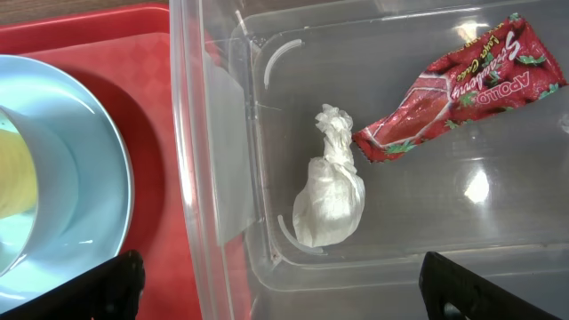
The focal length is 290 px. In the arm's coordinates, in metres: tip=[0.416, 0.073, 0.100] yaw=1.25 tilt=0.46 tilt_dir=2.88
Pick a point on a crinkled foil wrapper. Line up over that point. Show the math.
Crinkled foil wrapper: pixel (453, 84)
Going straight down, the gripper lands at: (287, 213)
Gap right in the image ≈ 0.106 m
Gap up in the image ≈ 0.086 m
Image right, in the arm's axes = (cos(yaw), sin(yaw)) = (cos(1.25), sin(1.25)) = (0.315, 0.949)
Image up, in the arm's axes = (-sin(yaw), cos(yaw)) = (-0.949, 0.315)
Move = gap right * image right + gap up * image up = 0.106 * (0.315, 0.949) + 0.086 * (-0.949, 0.315) = (-0.048, 0.128) m
Goal = tip + move = (0.416, 0.073) + (-0.048, 0.128) = (0.368, 0.201) m
Length of the move = sqrt((-0.048)^2 + 0.128^2) = 0.137 m
Lined up before moving (within 0.02 m)? 0.137 >= 0.02, so no
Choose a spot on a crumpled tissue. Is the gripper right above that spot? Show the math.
Crumpled tissue: pixel (329, 200)
Going straight down, the gripper lands at: (287, 213)
Gap right in the image ≈ 0.025 m
Gap up in the image ≈ 0.014 m
Image right, in the arm's axes = (cos(yaw), sin(yaw)) = (cos(1.25), sin(1.25)) = (0.315, 0.949)
Image up, in the arm's axes = (-sin(yaw), cos(yaw)) = (-0.949, 0.315)
Move = gap right * image right + gap up * image up = 0.025 * (0.315, 0.949) + 0.014 * (-0.949, 0.315) = (-0.005, 0.028) m
Goal = tip + move = (0.416, 0.073) + (-0.005, 0.028) = (0.411, 0.101) m
Length of the move = sqrt((-0.005)^2 + 0.028^2) = 0.028 m
Lined up (within 0.02 m)? 0.028 >= 0.02, so no
